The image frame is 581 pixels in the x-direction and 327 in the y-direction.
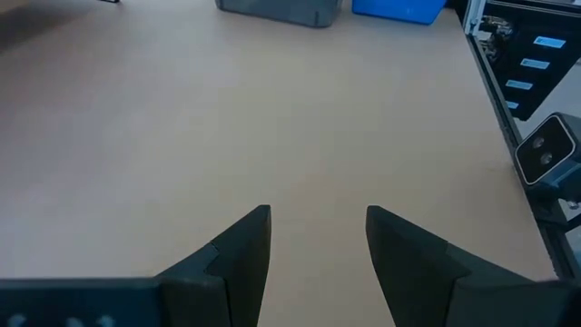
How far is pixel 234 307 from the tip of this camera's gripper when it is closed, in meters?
0.053

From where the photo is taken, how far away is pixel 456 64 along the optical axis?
0.425 m

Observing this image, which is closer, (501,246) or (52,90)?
(501,246)

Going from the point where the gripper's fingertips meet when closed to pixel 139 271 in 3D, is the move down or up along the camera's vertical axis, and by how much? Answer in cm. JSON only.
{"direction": "down", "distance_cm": 4.5}

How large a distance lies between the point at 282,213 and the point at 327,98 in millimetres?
169

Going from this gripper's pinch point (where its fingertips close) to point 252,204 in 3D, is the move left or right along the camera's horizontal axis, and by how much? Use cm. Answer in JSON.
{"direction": "left", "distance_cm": 4.0}

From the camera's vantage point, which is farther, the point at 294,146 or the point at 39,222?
the point at 294,146

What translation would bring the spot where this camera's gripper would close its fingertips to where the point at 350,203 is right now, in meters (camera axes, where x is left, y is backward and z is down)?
(-0.036, -0.126, 0.011)

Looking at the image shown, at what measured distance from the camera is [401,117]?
0.327 m

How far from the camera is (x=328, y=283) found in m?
0.187

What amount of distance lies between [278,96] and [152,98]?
131 mm

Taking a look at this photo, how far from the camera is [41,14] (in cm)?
39.4

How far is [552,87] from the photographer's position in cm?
61.2

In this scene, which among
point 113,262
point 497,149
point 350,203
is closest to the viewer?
point 113,262

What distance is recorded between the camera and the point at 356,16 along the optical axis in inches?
21.17

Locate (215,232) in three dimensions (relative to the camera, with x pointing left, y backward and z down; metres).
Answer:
(0.053, -0.203, 0.045)

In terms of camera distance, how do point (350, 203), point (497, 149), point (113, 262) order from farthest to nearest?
point (497, 149) > point (350, 203) > point (113, 262)

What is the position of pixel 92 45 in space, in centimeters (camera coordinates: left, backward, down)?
(24.7, -35.7, -14.8)

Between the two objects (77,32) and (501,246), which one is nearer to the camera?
(501,246)

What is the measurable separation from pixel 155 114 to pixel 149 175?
80mm

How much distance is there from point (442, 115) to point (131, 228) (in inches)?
12.97

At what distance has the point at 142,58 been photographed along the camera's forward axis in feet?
1.155

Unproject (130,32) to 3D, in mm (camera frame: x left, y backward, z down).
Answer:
(221, -395, -182)

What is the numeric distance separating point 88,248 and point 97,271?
1.8 cm

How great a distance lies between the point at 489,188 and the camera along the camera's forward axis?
26.3 centimetres

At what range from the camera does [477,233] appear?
228mm

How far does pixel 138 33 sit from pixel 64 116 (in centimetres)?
19.0
